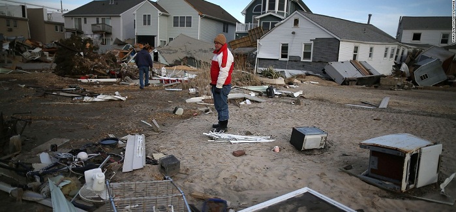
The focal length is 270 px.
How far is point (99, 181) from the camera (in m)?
3.219
